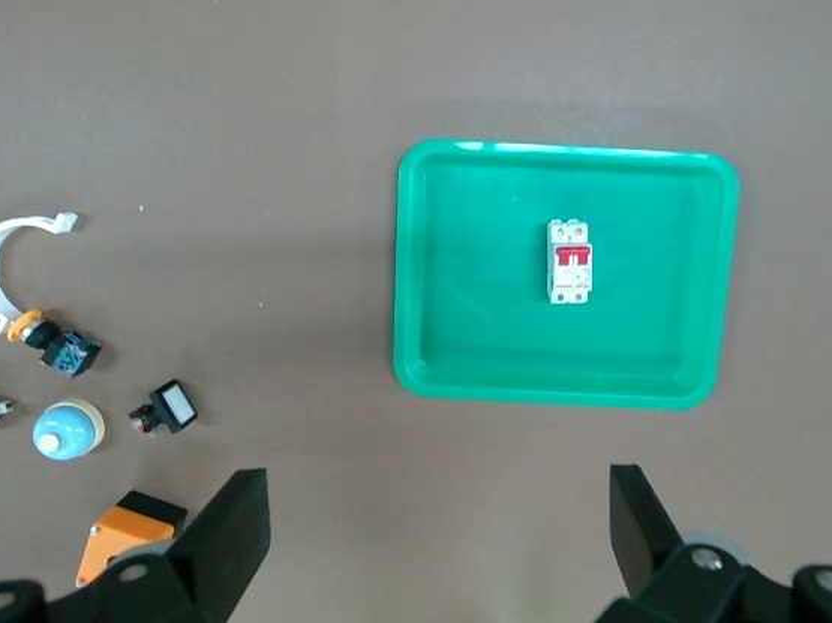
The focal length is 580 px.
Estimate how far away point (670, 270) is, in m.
0.598
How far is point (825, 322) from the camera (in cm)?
60.4
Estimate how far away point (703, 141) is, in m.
0.576
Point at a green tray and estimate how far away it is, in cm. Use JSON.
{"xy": [481, 334], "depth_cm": 61.6}
